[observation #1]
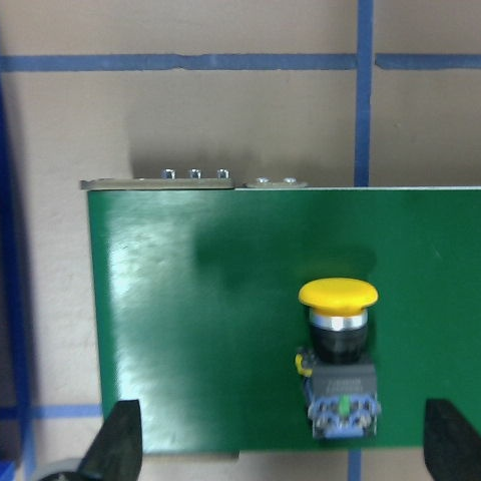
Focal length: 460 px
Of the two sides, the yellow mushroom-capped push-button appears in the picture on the right.
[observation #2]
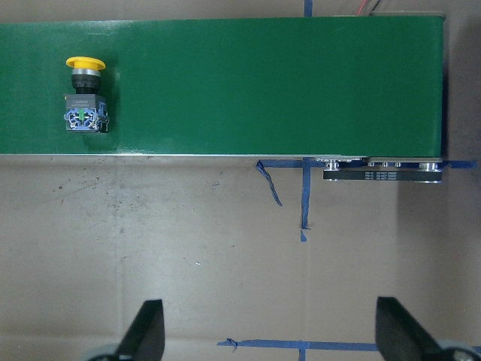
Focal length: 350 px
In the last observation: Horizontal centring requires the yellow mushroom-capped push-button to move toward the right.
